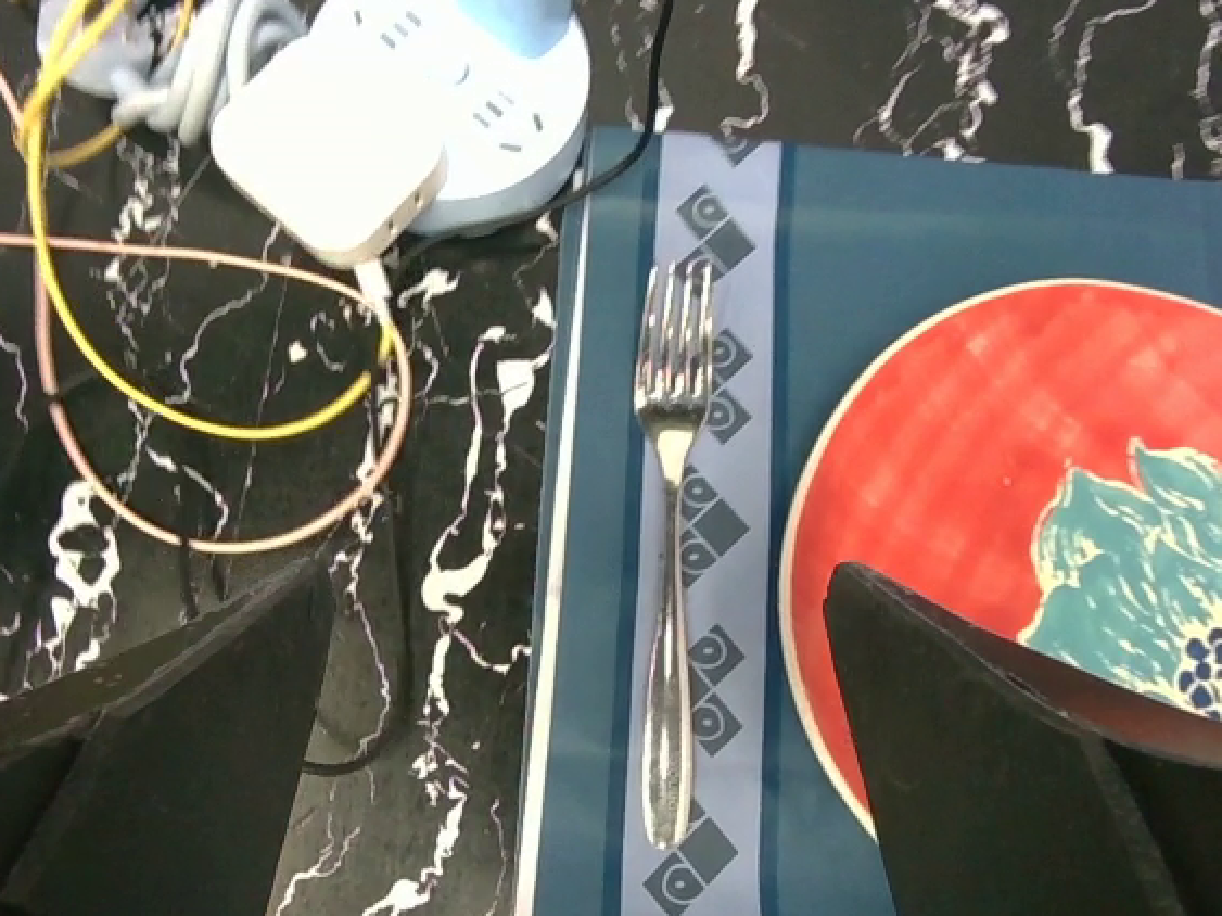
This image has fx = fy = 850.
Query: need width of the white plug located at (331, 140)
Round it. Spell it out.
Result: seven centimetres
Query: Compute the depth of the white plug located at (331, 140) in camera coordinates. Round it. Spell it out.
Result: twenty-seven centimetres
